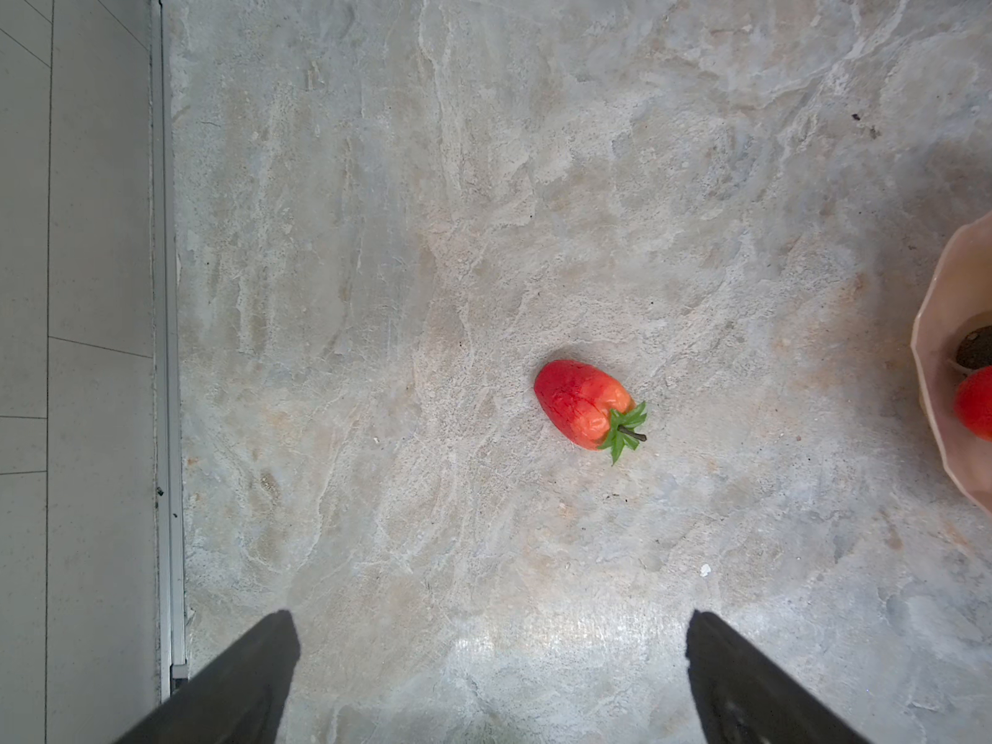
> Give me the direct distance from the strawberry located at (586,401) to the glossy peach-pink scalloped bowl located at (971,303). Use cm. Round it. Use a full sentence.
The segment joining the strawberry located at (586,401) and the glossy peach-pink scalloped bowl located at (971,303) has a length of 28 centimeters.
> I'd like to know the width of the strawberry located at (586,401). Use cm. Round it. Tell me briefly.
For the strawberry located at (586,401), the width is 5 centimeters.
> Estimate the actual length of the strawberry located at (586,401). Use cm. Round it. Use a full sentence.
In real life, the strawberry located at (586,401) is about 9 centimeters long.
